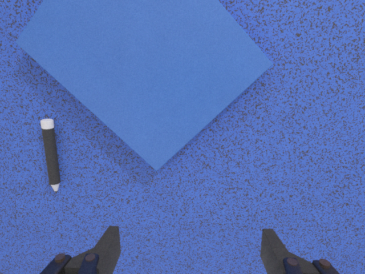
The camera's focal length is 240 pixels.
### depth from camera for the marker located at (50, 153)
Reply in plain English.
0.324 m.

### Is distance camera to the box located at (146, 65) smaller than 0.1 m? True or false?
False.

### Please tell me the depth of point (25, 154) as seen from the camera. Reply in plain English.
Its depth is about 0.343 m.

